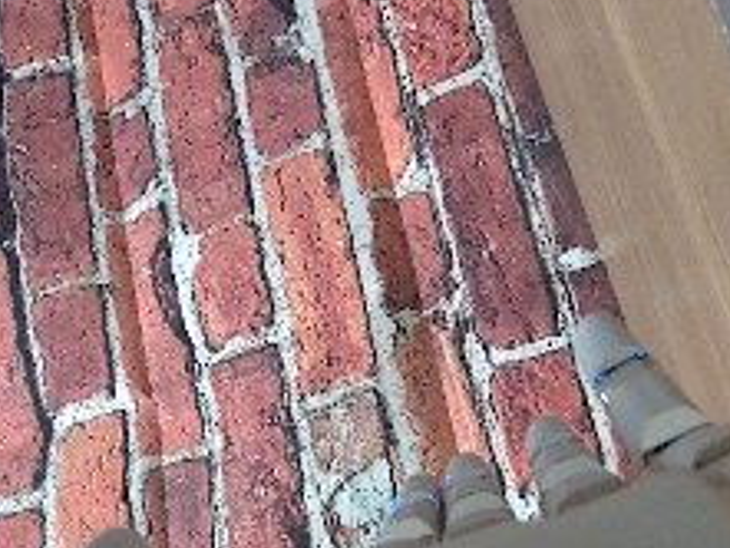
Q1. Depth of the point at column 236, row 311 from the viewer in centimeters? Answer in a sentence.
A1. That's 55.5 cm.

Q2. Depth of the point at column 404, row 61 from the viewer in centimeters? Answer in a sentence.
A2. That's 58.3 cm.

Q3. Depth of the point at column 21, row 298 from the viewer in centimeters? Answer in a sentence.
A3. That's 58.9 cm.

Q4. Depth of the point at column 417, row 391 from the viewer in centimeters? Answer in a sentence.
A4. That's 50.7 cm.

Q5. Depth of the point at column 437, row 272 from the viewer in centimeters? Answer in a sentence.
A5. That's 53.4 cm.

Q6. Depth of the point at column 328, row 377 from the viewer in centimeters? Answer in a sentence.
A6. That's 51.7 cm.

